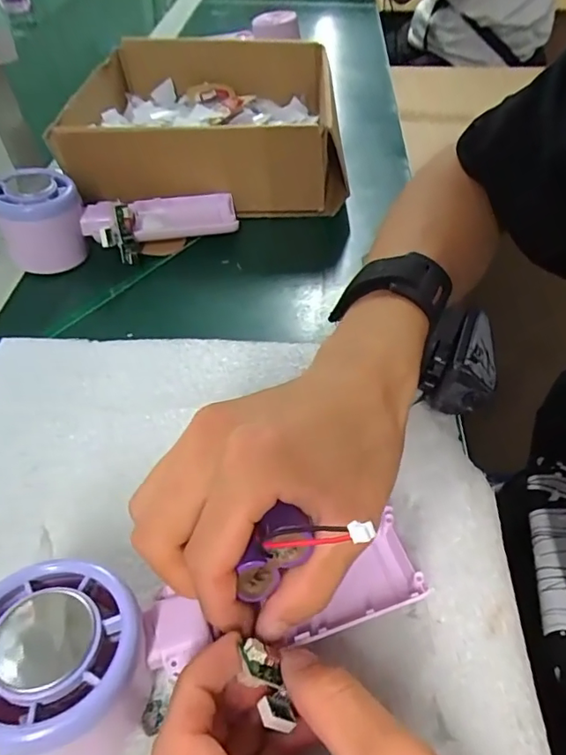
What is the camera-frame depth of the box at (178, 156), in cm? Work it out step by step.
Edge pixels: (45, 134), (342, 142)
True span across the line of sight ≈ 27.4 cm
Apparent span = √((342 − 45)² + (142 − 134)²) = 297 px
Focal length ≈ 530 px
Distance from the camera = focal length × true span ÷ apparent span = 530 × 27.4 ÷ 297 = 48.9 cm
